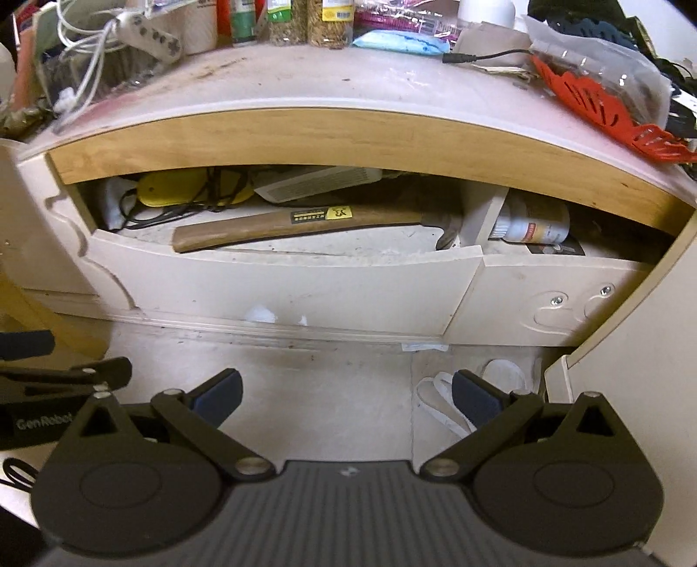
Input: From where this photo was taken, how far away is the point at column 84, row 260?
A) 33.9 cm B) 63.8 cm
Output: A
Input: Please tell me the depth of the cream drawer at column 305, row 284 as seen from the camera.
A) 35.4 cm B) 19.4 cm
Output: A
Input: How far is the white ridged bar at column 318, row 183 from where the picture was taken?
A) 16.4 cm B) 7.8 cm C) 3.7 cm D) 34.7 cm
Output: D
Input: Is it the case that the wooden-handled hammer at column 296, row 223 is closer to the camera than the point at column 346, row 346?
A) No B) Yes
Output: B
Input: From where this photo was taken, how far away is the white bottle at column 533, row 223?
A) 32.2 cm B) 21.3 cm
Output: A
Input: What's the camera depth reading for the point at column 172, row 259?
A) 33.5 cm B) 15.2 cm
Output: A
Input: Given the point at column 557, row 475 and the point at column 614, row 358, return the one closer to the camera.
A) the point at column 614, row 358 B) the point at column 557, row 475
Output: B
